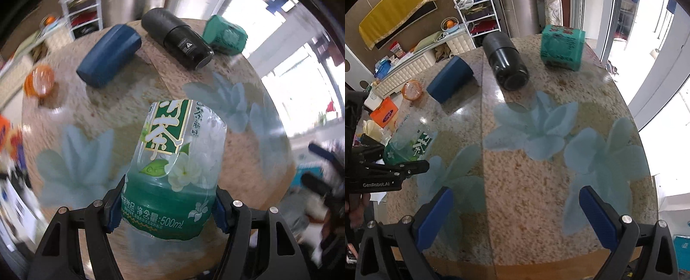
In this photo, of the round stone table @ <540, 173> and the orange-lidded jar @ <412, 90>, the one closer to the camera is the round stone table.
In this photo, of the spot at pixel <498, 95> and the spot at pixel <555, 36>, the one closer to the camera is the spot at pixel <555, 36>.
In this photo, of the spot at pixel <562, 98> and the spot at pixel <567, 147>, the one closer to the camera is the spot at pixel <567, 147>.
In this photo, of the teal box @ <562, 48> and the spot at pixel <511, 39>, the one closer to the camera is the teal box @ <562, 48>.
